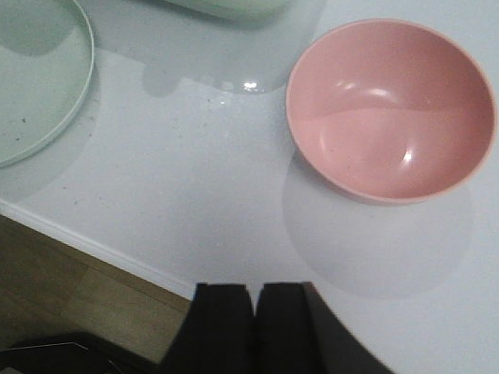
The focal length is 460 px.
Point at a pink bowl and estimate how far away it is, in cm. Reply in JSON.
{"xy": [391, 115], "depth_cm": 35.0}
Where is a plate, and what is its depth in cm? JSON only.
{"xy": [21, 35], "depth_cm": 38.2}
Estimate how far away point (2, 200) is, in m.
0.339
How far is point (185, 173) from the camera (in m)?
0.348
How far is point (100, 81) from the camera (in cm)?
37.3
